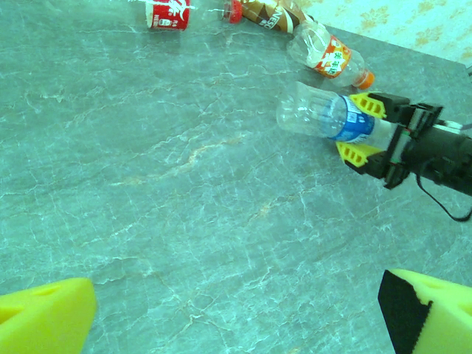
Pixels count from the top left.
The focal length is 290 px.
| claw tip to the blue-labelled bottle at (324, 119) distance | 31.3 centimetres. |
